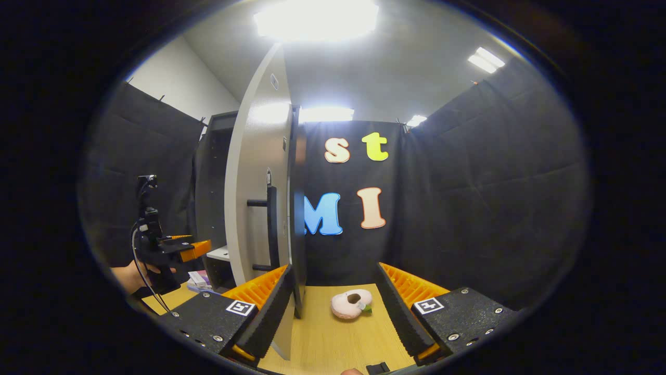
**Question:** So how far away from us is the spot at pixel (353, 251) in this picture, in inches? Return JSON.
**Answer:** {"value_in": 11.9}

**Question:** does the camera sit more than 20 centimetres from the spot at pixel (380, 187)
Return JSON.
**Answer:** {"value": true}

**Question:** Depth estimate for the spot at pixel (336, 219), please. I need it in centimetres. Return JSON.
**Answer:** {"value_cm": 30.9}

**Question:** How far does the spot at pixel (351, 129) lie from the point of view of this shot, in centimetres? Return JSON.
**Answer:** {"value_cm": 34.1}

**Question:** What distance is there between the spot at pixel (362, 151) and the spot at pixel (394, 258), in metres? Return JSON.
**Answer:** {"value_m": 0.247}

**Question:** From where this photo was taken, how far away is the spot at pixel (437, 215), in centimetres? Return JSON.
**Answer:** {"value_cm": 23.4}

